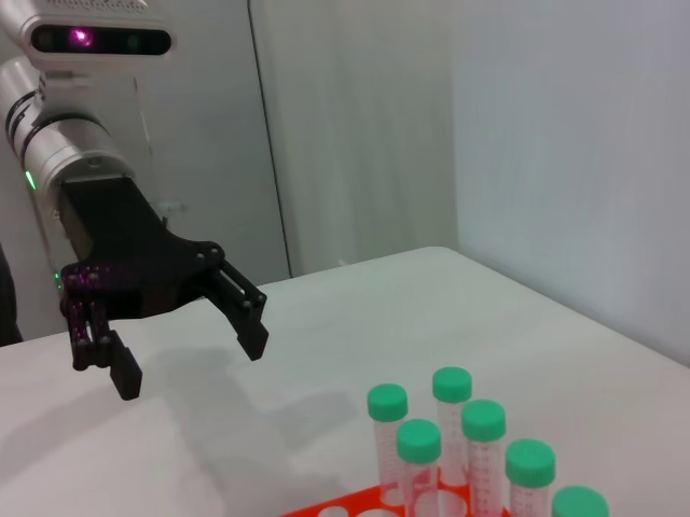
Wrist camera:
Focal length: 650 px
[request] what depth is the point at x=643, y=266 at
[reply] Its depth is about 64.5 cm.
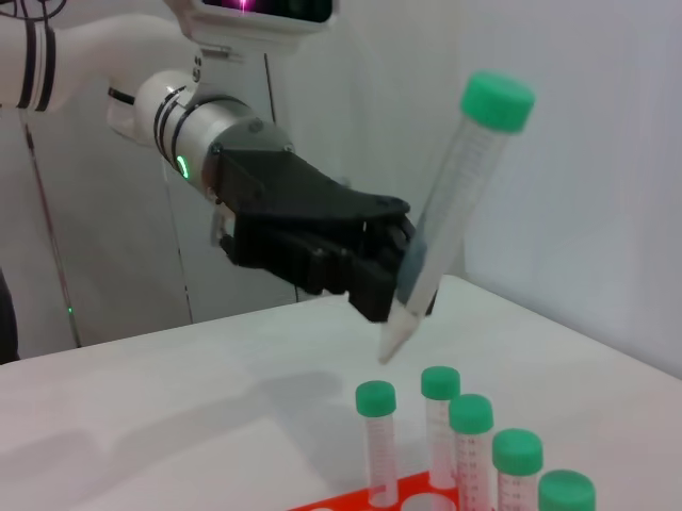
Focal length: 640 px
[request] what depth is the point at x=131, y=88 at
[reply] Its depth is about 39.4 cm.
